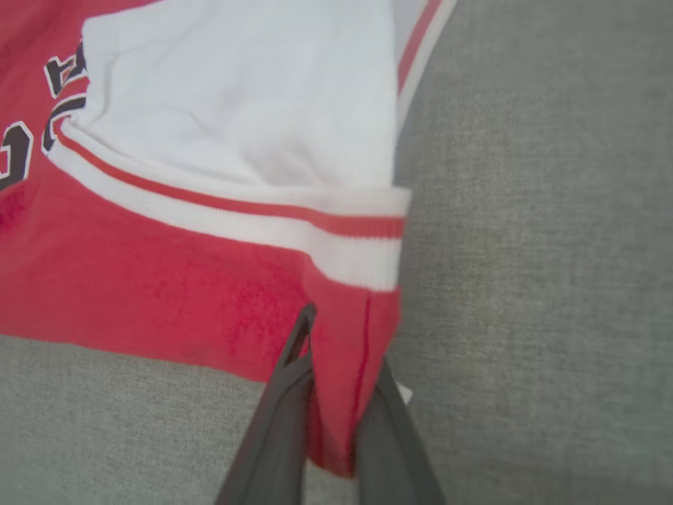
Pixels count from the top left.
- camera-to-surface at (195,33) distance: 132 millimeters.
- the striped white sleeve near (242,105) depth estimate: 119 millimeters.
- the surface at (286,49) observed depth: 118 millimeters.
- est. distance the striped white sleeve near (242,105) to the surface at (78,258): 84 millimeters.
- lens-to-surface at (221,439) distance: 102 millimeters.
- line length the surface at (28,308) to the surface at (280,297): 109 millimeters.
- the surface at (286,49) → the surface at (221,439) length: 127 millimeters.
